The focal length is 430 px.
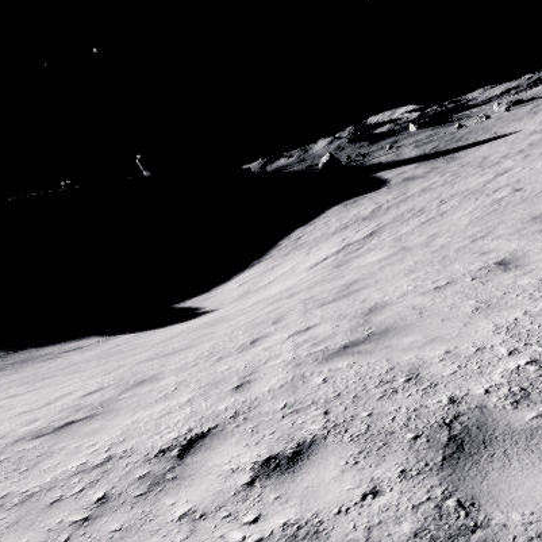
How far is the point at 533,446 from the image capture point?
2503 mm

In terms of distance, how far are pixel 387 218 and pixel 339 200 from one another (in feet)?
89.8

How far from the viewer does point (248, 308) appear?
1523 centimetres

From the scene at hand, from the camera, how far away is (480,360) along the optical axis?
12.6 feet

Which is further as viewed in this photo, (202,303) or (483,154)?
(483,154)

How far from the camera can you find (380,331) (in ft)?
18.0

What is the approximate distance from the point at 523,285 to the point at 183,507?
4.87m

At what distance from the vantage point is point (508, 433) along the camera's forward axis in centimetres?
269

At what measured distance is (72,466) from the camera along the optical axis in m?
4.04

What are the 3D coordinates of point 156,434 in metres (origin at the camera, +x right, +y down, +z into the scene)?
(-1.19, 1.70, 4.21)

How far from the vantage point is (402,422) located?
10.3 feet

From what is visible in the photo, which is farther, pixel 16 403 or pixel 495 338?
pixel 16 403

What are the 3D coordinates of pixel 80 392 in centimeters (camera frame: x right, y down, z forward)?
(-380, 244, 803)

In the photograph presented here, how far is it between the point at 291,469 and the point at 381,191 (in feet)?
153

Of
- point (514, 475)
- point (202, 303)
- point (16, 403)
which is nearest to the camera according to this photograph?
point (514, 475)

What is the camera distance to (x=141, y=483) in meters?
3.23

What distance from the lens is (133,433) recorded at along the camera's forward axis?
14.9 feet

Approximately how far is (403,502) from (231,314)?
13395mm

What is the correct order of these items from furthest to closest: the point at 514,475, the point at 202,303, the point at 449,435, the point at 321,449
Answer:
the point at 202,303
the point at 321,449
the point at 449,435
the point at 514,475

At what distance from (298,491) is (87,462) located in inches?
99.3

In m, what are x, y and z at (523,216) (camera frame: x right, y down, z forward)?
(5.95, -1.21, 11.31)

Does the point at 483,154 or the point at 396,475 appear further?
the point at 483,154

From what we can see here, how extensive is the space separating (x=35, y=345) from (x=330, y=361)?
25.4 meters
